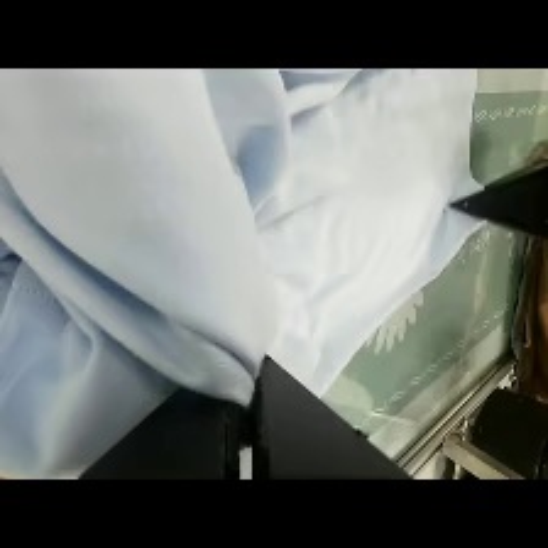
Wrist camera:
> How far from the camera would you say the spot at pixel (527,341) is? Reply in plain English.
The camera's distance to the spot at pixel (527,341) comes out to 747 mm.
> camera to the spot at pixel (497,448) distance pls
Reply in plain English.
In this image, the depth of the spot at pixel (497,448) is roughly 604 mm.
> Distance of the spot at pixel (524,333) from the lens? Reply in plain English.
The spot at pixel (524,333) is at a depth of 745 mm.
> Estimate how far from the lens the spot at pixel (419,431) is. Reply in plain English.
From where the picture was taken, the spot at pixel (419,431) is about 564 mm away.
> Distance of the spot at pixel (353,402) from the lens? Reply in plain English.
From the lens, the spot at pixel (353,402) is about 442 mm away.
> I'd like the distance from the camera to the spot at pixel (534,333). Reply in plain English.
Seen from the camera, the spot at pixel (534,333) lies at a depth of 743 mm.
